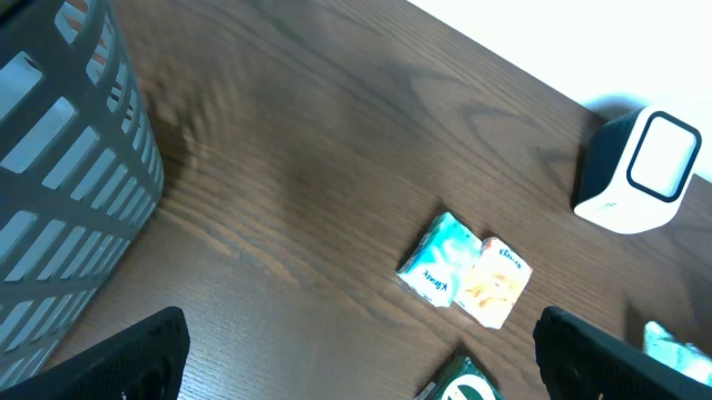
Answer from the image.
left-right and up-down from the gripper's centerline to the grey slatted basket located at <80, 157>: left: 0.14m, up: 0.01m
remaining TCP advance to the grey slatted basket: 0.10m
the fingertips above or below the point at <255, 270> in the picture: below
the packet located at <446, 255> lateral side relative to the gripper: right
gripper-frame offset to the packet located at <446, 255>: right: 0.08m, down: 0.12m, forward: 0.21m
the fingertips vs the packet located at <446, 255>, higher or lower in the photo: lower
